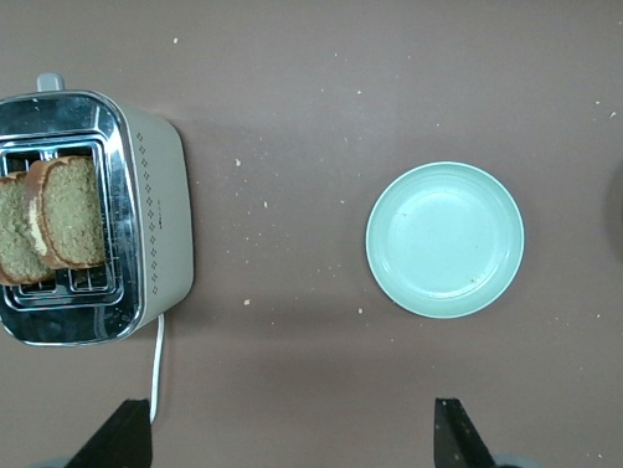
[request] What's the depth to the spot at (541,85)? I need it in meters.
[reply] 0.602 meters
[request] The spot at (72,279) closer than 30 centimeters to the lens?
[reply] no
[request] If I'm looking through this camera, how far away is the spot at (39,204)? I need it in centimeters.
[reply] 42.2 centimeters
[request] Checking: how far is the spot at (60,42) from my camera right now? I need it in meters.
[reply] 0.636 meters
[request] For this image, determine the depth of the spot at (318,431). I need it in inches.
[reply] 25.9 inches
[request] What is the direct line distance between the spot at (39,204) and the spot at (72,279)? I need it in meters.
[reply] 0.091 meters
